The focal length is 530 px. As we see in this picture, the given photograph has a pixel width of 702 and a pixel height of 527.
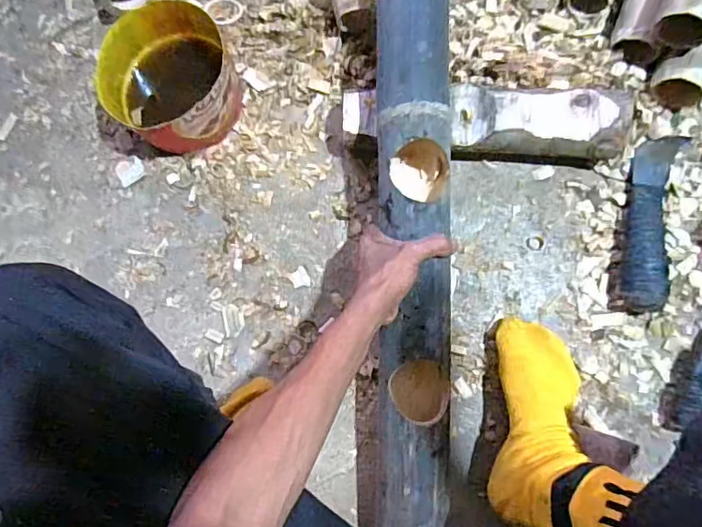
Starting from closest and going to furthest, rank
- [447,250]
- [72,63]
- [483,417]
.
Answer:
[447,250]
[483,417]
[72,63]

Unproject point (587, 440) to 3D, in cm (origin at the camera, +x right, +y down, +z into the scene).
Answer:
(22.8, 17.2, 52.9)

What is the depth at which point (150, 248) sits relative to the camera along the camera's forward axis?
643mm

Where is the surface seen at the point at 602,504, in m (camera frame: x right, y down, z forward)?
(0.197, 0.190, 0.430)

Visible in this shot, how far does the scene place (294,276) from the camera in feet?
2.069

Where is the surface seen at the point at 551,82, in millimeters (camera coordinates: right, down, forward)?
(223, -202, 608)

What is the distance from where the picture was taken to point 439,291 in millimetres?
516

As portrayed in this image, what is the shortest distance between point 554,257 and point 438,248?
0.192m

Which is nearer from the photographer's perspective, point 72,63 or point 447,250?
point 447,250

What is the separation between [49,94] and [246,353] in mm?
430

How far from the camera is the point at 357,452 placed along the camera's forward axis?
603 millimetres

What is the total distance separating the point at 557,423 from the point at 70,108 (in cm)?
68.6

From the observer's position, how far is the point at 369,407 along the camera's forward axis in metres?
0.607

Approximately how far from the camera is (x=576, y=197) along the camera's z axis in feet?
2.051

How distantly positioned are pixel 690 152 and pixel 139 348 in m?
0.612

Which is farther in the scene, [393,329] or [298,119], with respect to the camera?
[298,119]

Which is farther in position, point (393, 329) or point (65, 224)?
point (65, 224)

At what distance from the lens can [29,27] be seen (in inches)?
26.33

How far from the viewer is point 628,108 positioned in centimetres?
57.0

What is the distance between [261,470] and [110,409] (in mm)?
105

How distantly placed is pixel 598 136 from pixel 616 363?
0.807 feet

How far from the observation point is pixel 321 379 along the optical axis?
403 mm

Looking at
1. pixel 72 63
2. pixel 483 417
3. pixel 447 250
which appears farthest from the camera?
pixel 72 63
